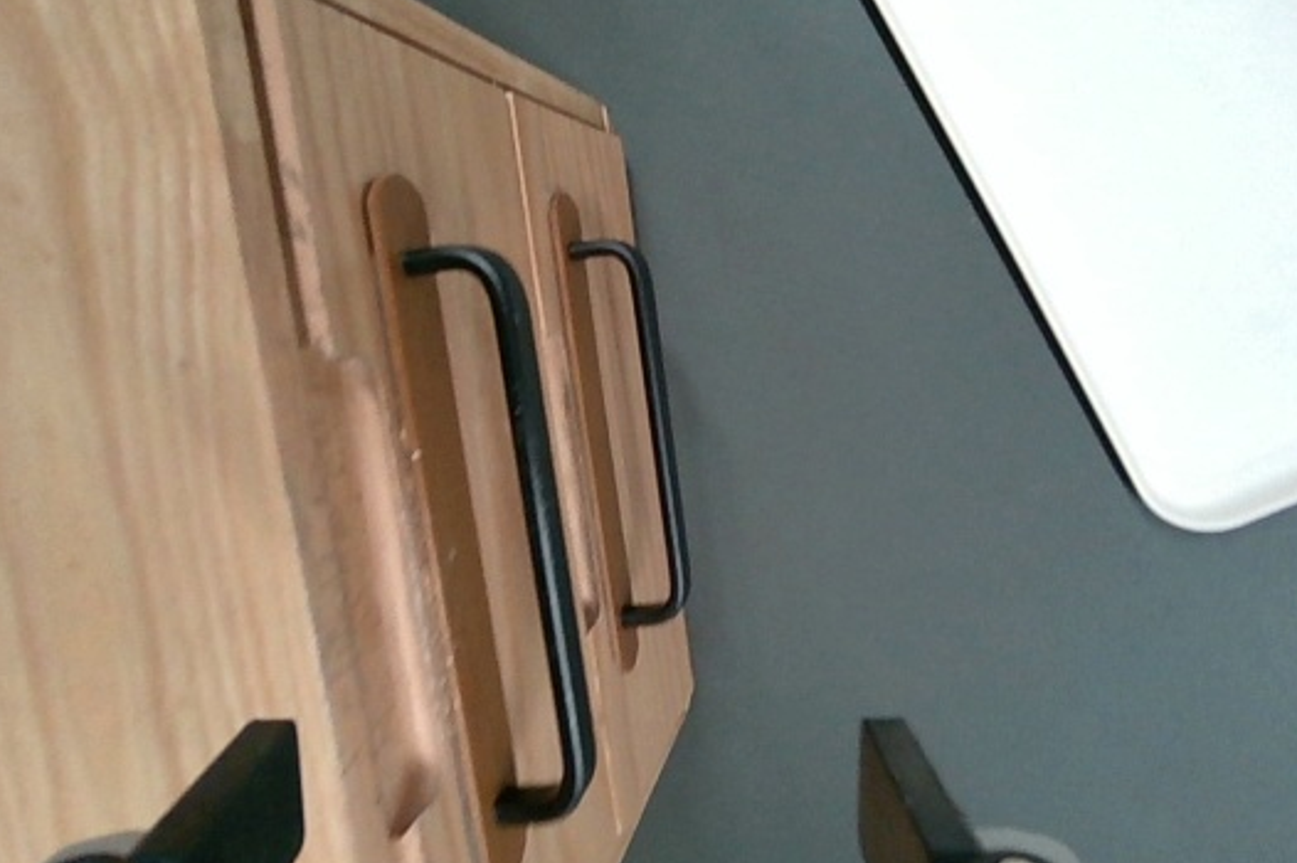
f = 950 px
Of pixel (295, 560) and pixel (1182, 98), pixel (1182, 98) is lower.
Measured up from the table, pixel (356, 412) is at 12 inches.
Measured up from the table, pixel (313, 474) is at 13 inches.
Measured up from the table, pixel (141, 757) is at 13 inches.
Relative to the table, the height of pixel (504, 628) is 10 inches.
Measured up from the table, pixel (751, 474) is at 0 inches.
